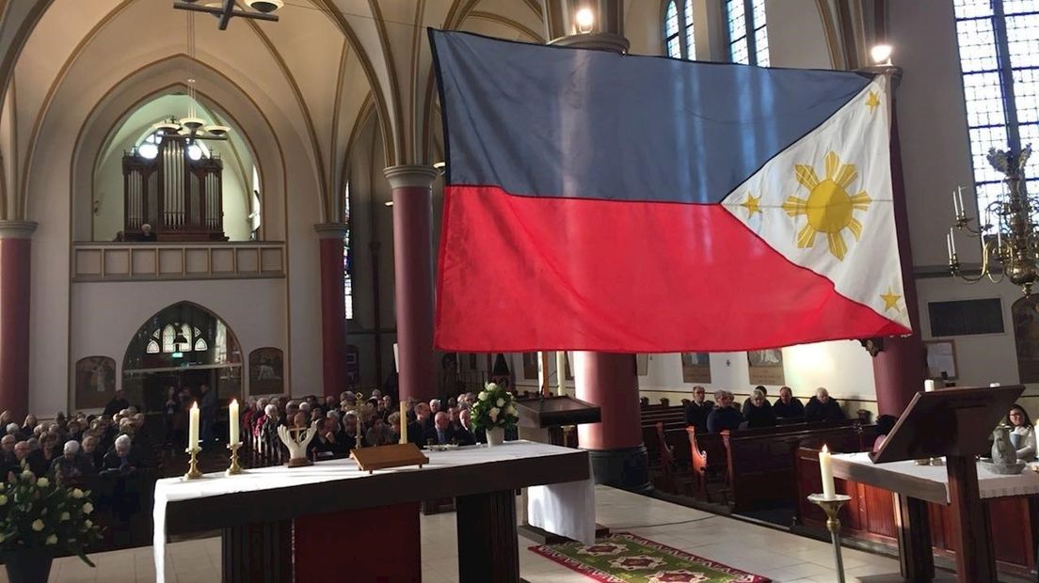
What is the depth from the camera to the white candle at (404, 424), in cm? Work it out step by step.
Edges: (403, 400), (403, 444)
Real span across the view ~ 28.8 cm
Apparent span = 444 - 400 = 44 px
Focal length ~ 810 px
Distance = focal length * real span / apparent span = 810 * 28.8 / 44 = 530.2 cm
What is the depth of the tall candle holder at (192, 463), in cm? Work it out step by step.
Edges: (190, 449), (193, 479)
Real span across the view ~ 17.9 cm
Apparent span = sqrt((193 - 190)**2 + (479 - 449)**2) = 30 px
Distance = focal length * real span / apparent span = 810 * 17.9 / 30 = 483.3 cm
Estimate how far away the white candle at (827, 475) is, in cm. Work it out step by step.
Edges: (823, 445), (829, 499)
Real span across the view ~ 23.7 cm
Apparent span = sqrt((829 - 823)**2 + (499 - 445)**2) = 54 px
Distance = focal length * real span / apparent span = 810 * 23.7 / 54 = 355.5 cm
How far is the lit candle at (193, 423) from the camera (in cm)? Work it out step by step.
Edges: (195, 401), (193, 450)
Real span across the view ~ 28.3 cm
Apparent span = sqrt((195 - 193)**2 + (450 - 401)**2) = 49 px
Distance = focal length * real span / apparent span = 810 * 28.3 / 49 = 467.8 cm
